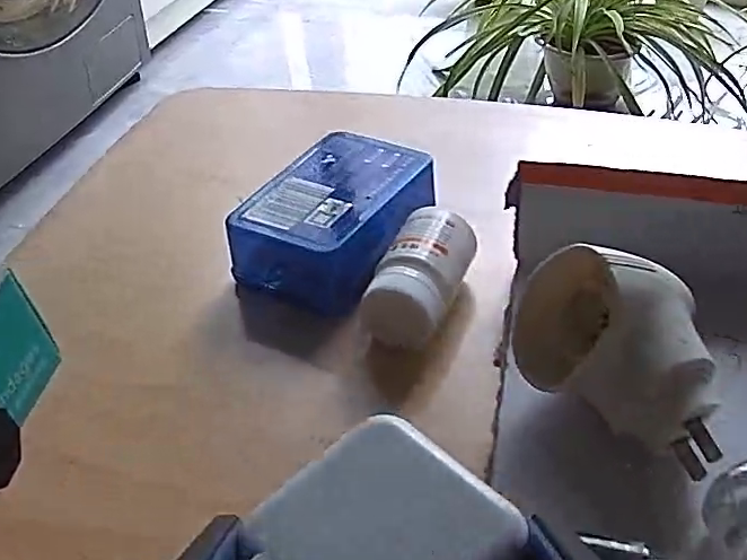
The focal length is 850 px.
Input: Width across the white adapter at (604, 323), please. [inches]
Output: Around 2.8 inches across.
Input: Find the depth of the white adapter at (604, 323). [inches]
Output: Maybe 10.2 inches.
